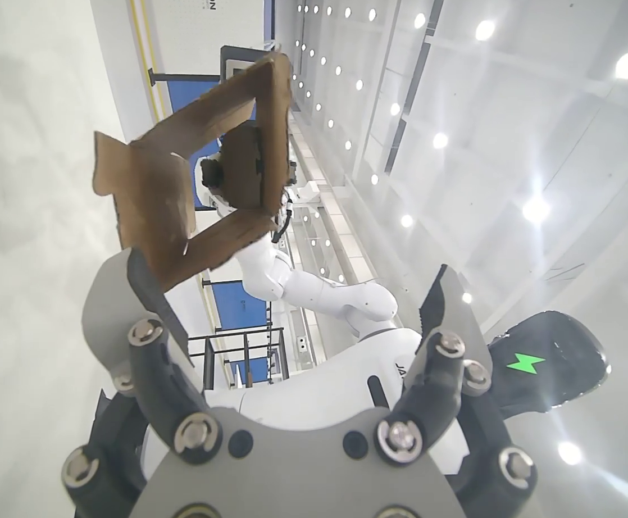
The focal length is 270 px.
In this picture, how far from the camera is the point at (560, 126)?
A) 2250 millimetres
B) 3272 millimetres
B

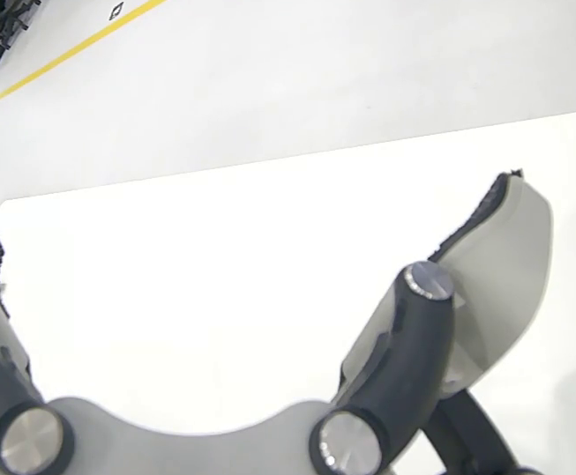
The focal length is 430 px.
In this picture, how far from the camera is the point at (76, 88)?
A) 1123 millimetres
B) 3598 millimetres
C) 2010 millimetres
C

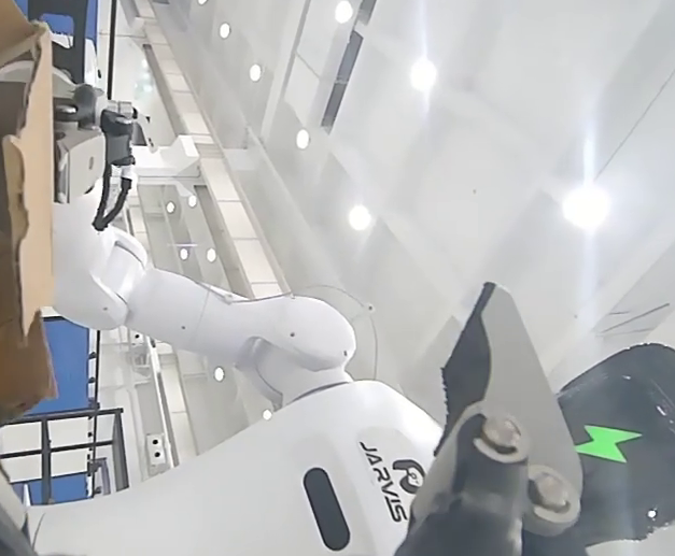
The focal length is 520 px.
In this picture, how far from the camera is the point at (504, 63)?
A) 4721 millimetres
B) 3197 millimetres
A

